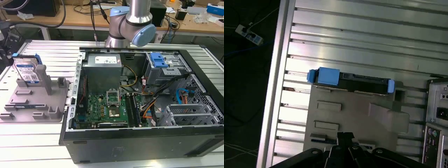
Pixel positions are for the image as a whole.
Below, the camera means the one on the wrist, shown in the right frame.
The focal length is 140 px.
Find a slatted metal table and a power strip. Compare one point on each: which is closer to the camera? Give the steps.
Slatted metal table: at (364, 39), depth: about 34.1 cm
Power strip: at (248, 34), depth: about 112.9 cm
Comparison: 34.1 < 112.9
Answer: slatted metal table
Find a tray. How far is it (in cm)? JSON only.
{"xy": [353, 115], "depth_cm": 32.4}
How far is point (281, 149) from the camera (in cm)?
33.1
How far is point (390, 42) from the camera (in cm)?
33.9
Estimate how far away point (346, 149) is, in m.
0.119
